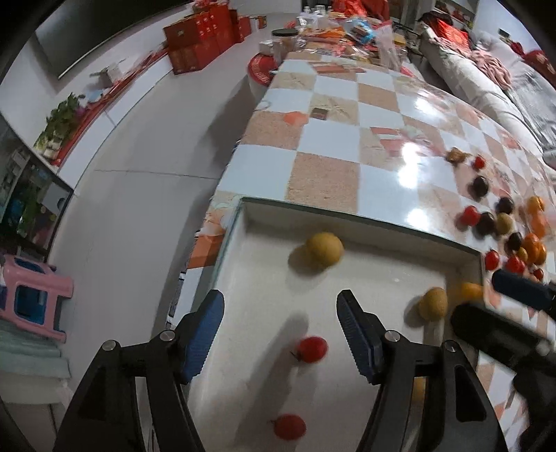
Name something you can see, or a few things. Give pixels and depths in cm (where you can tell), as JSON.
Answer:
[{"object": "pink stool", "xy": [31, 299]}, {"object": "jar", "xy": [284, 42]}, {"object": "table", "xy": [330, 146], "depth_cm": 21.0}, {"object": "white tray", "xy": [365, 278], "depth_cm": 15.5}, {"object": "sofa", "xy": [487, 80]}]

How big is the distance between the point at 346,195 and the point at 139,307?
2.850 ft

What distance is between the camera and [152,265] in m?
0.760

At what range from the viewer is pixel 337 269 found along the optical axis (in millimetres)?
158

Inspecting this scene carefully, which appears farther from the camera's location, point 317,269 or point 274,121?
point 274,121

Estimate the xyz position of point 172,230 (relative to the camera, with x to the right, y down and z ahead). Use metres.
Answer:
(-0.448, -0.030, 0.813)

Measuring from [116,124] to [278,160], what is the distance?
5.444 ft

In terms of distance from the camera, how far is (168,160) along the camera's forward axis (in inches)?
37.67

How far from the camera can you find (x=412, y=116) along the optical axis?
233 mm

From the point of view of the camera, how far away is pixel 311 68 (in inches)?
10.97

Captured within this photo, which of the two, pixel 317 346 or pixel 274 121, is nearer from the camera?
pixel 317 346

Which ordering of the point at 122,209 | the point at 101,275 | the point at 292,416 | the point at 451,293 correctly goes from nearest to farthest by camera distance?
the point at 292,416, the point at 451,293, the point at 101,275, the point at 122,209

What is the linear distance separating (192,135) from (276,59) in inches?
24.75

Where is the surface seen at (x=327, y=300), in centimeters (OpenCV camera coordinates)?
(3.5, 4.6, 15.0)

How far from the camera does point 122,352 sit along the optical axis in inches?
2.42

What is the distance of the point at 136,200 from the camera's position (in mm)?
880

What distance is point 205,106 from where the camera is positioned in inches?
44.24

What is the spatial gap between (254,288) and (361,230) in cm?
8.9
